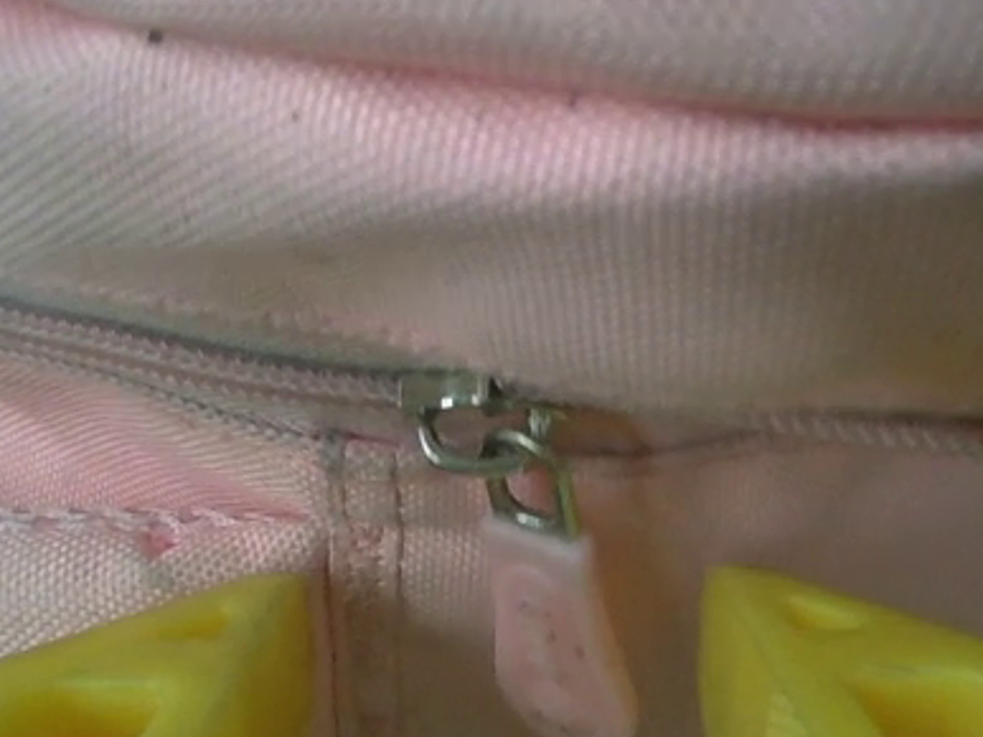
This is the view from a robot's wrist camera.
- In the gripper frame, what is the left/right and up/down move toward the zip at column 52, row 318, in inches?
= left 1.6, up 1.1
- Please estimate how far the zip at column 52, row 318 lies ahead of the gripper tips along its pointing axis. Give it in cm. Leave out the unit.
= 0.8
